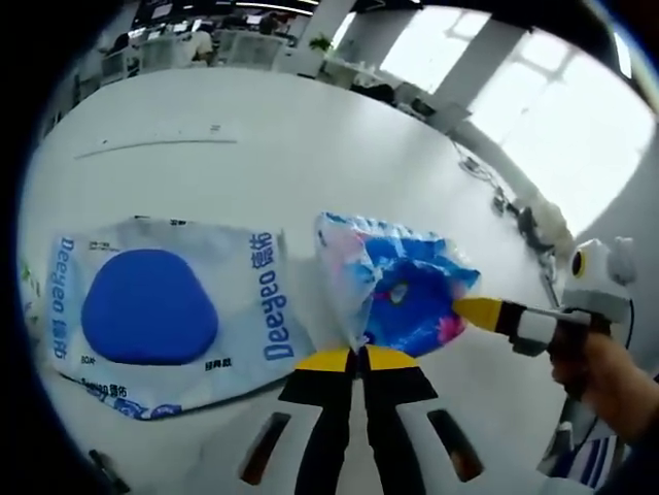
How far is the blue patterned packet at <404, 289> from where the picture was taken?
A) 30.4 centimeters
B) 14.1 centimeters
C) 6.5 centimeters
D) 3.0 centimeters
B)
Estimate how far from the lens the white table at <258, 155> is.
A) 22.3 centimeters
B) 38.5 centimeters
A)
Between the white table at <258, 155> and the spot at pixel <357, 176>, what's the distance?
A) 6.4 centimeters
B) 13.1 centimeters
B)
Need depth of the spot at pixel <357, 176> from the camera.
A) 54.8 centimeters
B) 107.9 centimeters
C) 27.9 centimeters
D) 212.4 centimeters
C)
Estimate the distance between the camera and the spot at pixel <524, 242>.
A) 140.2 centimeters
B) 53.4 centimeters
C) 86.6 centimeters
B)
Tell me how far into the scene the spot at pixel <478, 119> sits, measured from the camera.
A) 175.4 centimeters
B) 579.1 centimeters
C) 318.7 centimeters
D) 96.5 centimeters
A)
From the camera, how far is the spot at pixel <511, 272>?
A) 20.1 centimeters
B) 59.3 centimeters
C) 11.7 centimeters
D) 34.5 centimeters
D)
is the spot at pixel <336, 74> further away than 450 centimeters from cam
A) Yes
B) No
B)
